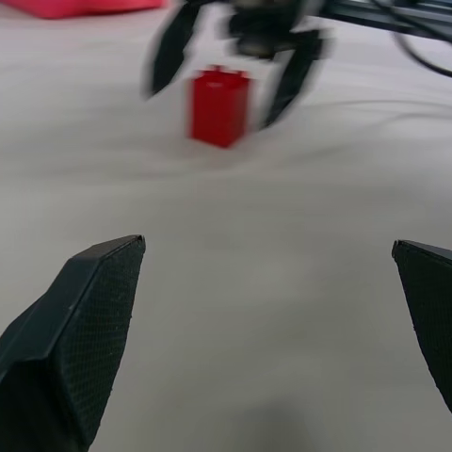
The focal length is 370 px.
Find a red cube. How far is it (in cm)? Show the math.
Pixel: (219, 89)
Edge pixels: (216, 145), (222, 68)
Apparent size = sqrt((222 - 216)**2 + (145 - 68)**2) = 77 px
True size ~ 5.0 cm
Depth = focal length * true size / apparent size = 370 * 5.0 / 77 = 24.0 cm
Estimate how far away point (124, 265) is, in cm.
8.7
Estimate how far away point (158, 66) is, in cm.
25.8
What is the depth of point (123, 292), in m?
0.085
